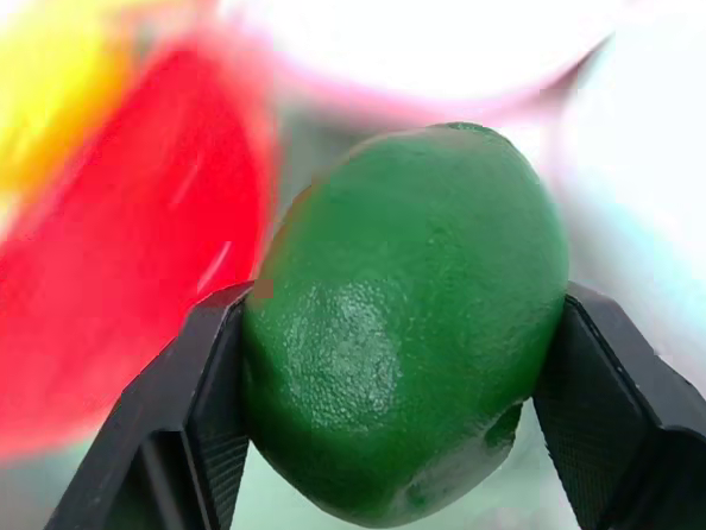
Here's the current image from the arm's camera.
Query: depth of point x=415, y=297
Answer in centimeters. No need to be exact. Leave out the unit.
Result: 7
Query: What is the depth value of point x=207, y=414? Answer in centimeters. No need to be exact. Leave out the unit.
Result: 6
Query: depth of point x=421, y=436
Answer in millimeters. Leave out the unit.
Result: 66
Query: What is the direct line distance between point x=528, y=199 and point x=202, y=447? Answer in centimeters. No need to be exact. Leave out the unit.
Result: 6
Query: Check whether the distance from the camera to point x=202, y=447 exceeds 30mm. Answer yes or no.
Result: yes
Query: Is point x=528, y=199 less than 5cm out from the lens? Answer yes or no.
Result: no
